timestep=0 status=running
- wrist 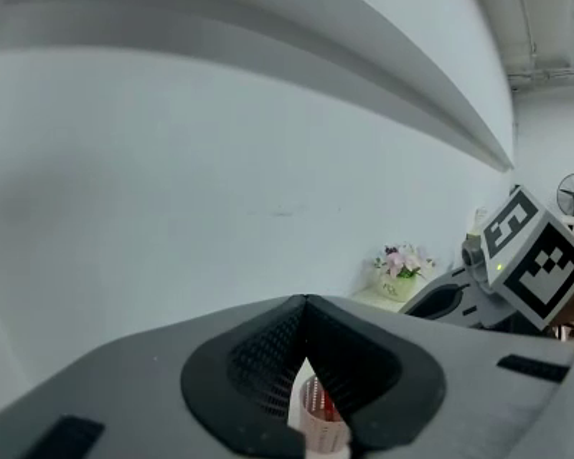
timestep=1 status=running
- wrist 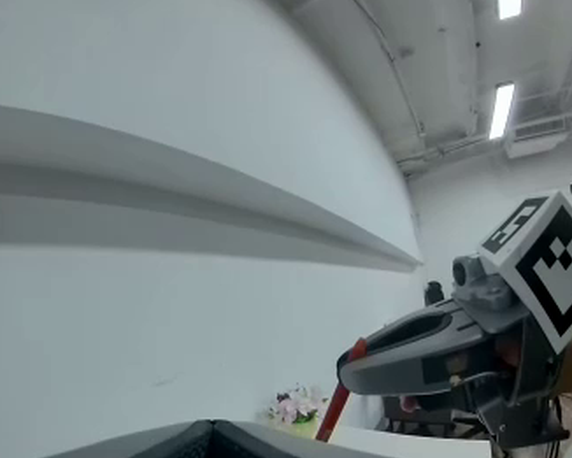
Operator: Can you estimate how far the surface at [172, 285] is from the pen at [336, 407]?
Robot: about 44.6 cm
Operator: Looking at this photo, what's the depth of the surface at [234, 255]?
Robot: about 71.2 cm
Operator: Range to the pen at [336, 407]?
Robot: about 17.8 cm
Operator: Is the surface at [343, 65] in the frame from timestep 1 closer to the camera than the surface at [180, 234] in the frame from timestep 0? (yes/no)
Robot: no
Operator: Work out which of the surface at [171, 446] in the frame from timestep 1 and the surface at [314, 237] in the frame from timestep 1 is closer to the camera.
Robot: the surface at [171, 446] in the frame from timestep 1
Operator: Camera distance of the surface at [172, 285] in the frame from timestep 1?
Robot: about 52.0 cm
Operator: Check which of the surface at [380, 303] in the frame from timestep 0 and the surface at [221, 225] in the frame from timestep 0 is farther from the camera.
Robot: the surface at [380, 303] in the frame from timestep 0
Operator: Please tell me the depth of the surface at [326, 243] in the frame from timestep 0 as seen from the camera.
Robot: about 54.6 cm
